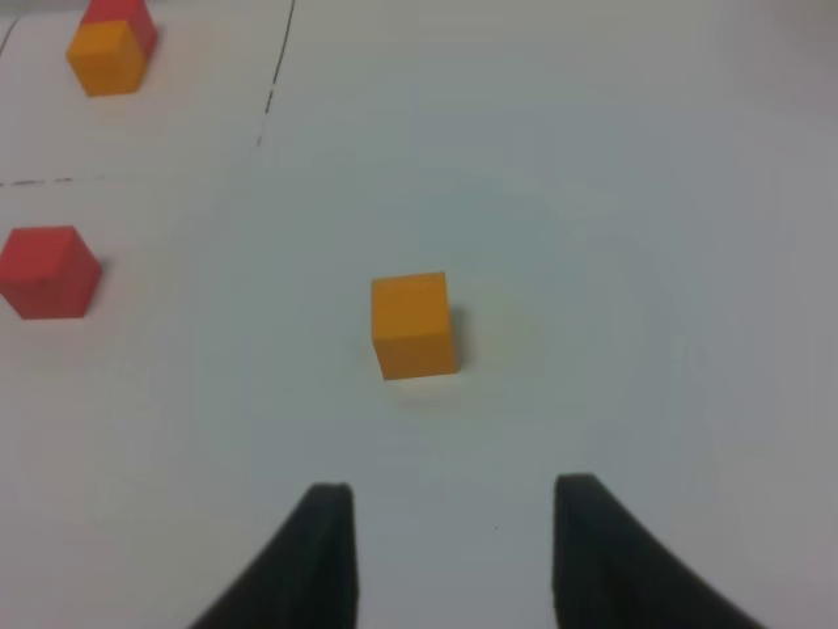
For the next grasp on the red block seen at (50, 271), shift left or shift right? left
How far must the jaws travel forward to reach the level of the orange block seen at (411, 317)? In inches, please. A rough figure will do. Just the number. 10
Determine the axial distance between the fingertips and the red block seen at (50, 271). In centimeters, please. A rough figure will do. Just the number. 33
